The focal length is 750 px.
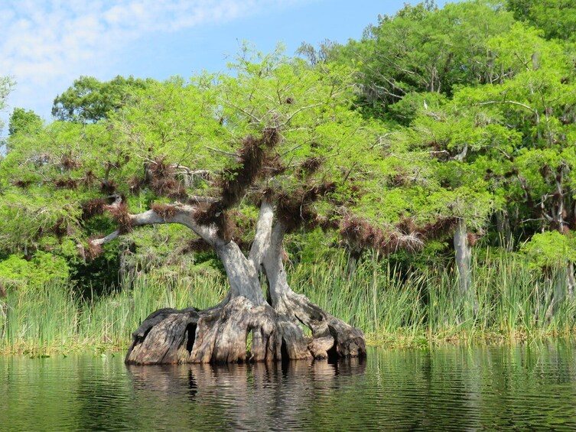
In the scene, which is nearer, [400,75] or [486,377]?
[486,377]

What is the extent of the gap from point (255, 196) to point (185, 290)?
13.3ft

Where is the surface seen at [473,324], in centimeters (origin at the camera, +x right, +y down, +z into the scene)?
(405, 237, 1644)

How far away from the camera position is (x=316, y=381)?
983cm

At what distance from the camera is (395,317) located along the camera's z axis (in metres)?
17.5

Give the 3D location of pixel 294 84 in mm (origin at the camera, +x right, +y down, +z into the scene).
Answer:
(130, -2481, 14212)

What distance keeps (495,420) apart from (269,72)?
9.82 meters

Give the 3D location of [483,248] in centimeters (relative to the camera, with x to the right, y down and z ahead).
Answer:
(739, 124, 2847)

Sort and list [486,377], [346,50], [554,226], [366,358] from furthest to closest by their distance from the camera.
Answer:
[346,50], [554,226], [366,358], [486,377]

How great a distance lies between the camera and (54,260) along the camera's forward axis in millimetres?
19725

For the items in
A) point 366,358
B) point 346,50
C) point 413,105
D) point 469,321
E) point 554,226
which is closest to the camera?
point 366,358

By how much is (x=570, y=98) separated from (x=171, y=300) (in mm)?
13954

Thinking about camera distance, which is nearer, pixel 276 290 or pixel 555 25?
pixel 276 290

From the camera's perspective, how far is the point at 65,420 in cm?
690

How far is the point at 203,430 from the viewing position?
609cm

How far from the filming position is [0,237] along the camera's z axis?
17.1 metres

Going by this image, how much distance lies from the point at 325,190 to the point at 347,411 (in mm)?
8648

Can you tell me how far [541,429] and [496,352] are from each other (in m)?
8.25

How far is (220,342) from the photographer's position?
1360 centimetres

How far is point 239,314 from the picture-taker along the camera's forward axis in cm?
1382

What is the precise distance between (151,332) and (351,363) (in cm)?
369

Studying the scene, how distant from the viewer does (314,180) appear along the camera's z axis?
1528cm
